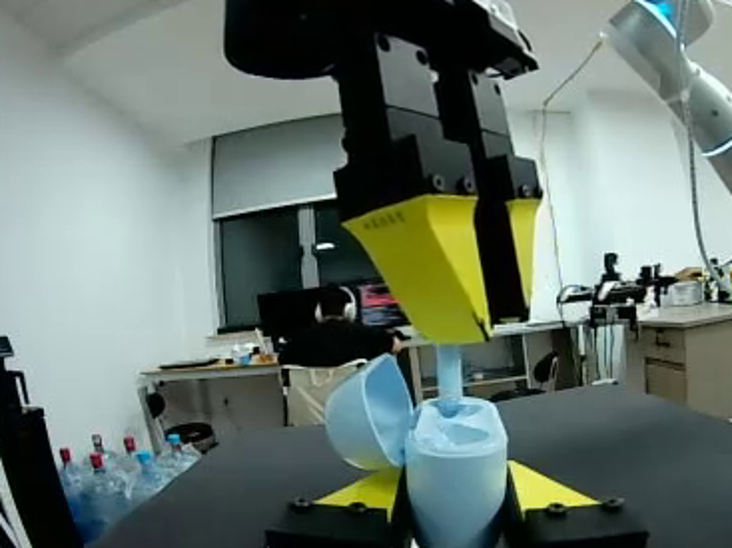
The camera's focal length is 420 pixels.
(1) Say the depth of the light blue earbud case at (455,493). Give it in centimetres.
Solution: 8.7 centimetres
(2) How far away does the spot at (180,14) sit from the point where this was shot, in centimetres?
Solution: 163.4 centimetres
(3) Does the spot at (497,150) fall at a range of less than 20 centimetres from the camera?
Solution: yes
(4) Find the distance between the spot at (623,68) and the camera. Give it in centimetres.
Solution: 227.4 centimetres
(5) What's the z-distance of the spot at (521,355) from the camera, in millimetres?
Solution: 2537 millimetres
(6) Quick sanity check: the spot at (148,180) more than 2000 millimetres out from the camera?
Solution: yes
